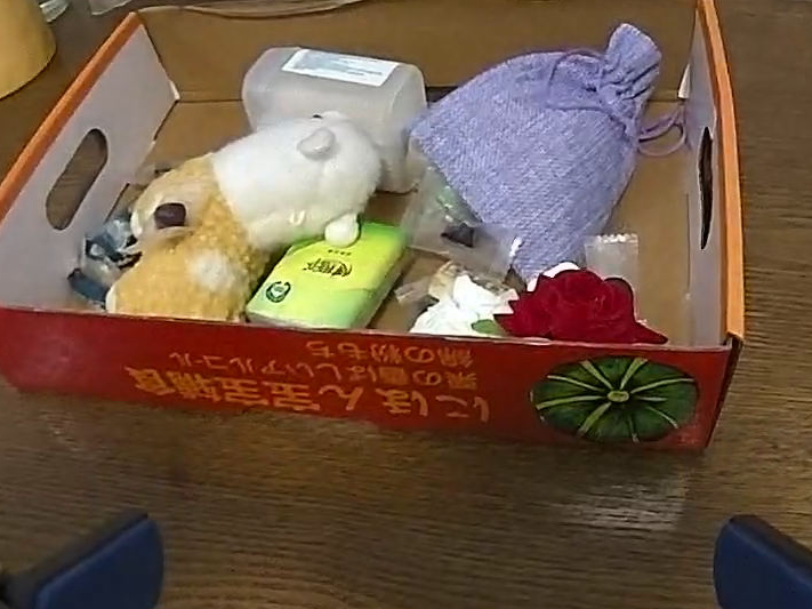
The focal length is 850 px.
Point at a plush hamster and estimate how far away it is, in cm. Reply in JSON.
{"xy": [257, 205], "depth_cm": 35.7}
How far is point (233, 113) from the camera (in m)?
0.496
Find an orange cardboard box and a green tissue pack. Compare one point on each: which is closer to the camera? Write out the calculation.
Orange cardboard box: at (326, 382), depth ≈ 31.8 cm
Green tissue pack: at (331, 279), depth ≈ 35.5 cm
Depths: 31.8 < 35.5
Closer: orange cardboard box
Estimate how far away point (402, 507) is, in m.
0.322
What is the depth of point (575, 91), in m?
0.382
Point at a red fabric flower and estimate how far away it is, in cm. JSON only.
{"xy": [583, 307], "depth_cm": 31.3}
